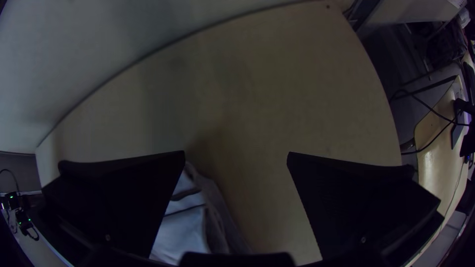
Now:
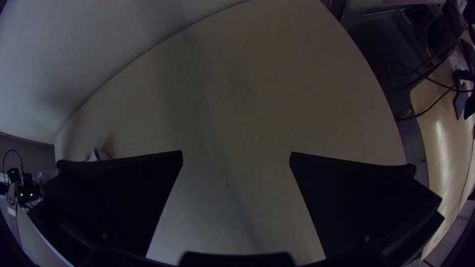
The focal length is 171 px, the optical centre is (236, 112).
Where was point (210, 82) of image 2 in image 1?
[206, 134]
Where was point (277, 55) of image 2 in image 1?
[296, 103]
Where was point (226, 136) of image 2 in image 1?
[228, 202]
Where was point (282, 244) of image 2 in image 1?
out of view
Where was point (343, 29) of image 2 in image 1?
[373, 69]
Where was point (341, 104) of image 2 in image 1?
hidden
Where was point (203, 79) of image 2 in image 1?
[196, 128]
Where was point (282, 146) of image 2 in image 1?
[291, 214]
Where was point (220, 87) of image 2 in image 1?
[220, 143]
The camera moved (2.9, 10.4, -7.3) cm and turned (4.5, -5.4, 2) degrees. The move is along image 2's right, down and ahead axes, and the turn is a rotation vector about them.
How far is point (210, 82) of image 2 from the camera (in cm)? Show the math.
Same point in image 1: (206, 134)
Lens distortion: small
With the camera's turn undone = (206, 134) rotated by (-4.5, 5.4, -2) degrees = (223, 148)
Shift in y = 148 - 82 = 66 px
Pixels from centre = 148 - 112 = 36 px
Depth = (focal length * move down - pixels from centre * move ahead) / shift = (171 * 10.4 - 36 * (-7.3)) / 66 = (1778.4 - (-262.8)) / 66 = 2041.2 / 66 = 30.9 cm
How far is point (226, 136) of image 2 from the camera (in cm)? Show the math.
Same point in image 1: (228, 202)
Lens distortion: too large to triangulate
Estimated depth: about 27.7 cm
